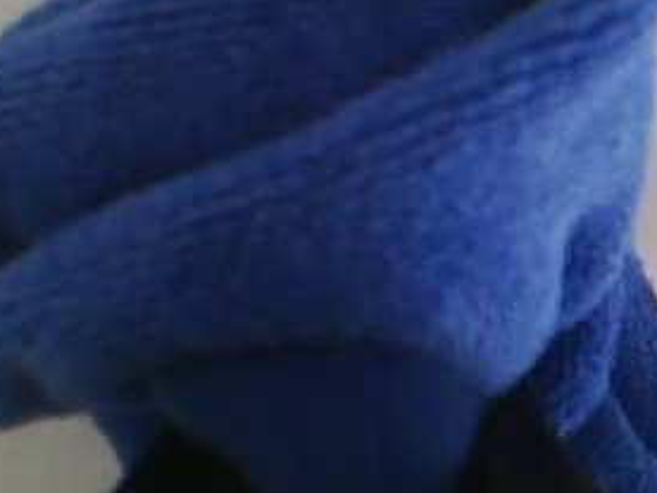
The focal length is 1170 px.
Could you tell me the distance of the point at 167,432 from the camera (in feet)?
0.309

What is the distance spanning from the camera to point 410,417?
0.086 metres

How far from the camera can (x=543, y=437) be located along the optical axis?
0.323 feet

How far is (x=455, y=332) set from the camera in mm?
85

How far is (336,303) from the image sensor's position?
82 millimetres

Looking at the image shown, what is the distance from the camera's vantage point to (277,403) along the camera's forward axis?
0.086 m
